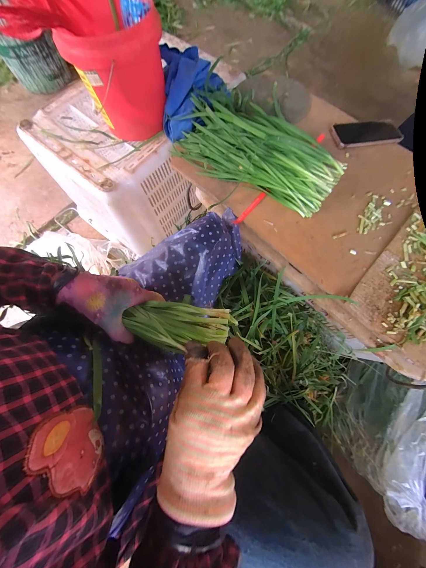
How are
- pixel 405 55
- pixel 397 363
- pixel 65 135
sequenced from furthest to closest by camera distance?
pixel 405 55, pixel 65 135, pixel 397 363

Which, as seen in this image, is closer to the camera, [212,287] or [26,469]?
[26,469]

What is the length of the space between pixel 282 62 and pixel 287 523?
2.005 meters

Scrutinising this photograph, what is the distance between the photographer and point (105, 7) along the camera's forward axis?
18.12 inches

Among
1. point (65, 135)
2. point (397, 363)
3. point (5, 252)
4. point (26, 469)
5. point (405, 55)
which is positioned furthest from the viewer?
point (405, 55)

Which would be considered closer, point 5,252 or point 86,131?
point 5,252

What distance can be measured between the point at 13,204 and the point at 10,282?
1025 millimetres

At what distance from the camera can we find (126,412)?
0.255 m

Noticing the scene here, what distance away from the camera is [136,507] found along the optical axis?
0.267 meters

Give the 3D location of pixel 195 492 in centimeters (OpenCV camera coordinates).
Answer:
(-1.5, 17.9, 17.4)

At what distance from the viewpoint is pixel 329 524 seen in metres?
0.249

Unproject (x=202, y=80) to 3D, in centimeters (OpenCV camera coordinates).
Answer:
(-2.6, -48.2, 47.7)

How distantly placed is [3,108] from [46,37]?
431mm

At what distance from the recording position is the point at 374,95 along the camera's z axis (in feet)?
3.579

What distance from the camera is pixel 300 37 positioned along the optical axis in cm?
134.7

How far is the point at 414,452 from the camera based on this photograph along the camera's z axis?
16.41 inches

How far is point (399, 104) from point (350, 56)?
0.451m

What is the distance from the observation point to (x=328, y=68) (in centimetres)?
121.1

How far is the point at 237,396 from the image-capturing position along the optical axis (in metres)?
0.183

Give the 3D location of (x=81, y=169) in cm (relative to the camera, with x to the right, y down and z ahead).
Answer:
(-33.5, -29.1, 51.3)

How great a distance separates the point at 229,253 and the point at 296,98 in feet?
1.757

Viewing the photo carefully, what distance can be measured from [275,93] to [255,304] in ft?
1.962

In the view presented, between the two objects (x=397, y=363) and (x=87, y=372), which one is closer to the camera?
(x=87, y=372)
